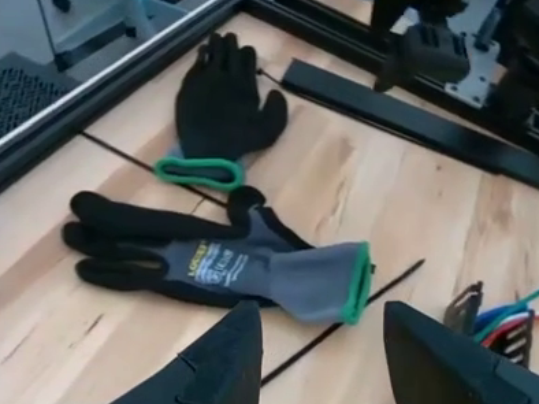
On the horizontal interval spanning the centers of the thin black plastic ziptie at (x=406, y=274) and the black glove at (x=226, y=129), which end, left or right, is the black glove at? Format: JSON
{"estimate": "left"}
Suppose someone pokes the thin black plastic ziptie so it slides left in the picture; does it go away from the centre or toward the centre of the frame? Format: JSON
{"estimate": "toward the centre"}
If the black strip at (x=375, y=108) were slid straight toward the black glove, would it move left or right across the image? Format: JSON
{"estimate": "left"}
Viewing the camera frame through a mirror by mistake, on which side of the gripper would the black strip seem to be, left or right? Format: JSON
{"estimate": "left"}
